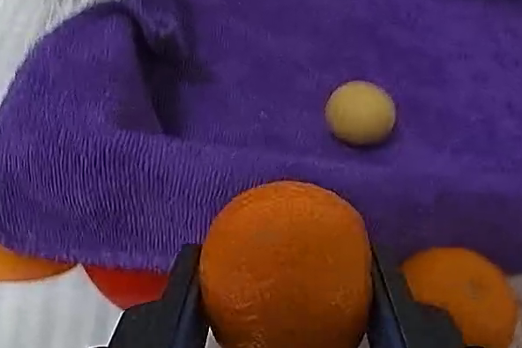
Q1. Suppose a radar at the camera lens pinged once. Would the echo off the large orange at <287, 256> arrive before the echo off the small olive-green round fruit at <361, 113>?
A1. yes

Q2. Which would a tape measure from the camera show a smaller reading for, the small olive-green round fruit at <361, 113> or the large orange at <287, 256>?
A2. the large orange

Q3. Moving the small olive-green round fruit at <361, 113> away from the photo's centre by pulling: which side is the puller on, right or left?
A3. right

